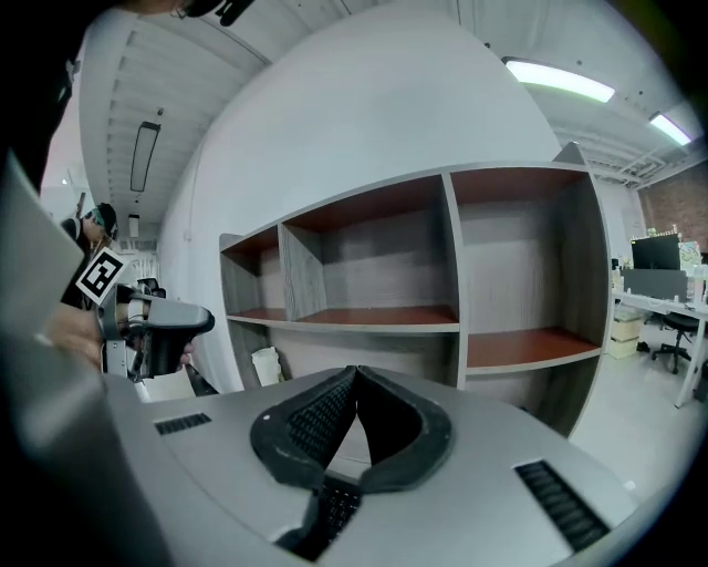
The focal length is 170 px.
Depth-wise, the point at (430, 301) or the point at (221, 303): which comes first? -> the point at (430, 301)
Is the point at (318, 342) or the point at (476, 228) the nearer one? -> the point at (476, 228)
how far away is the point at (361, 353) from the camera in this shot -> about 403 mm
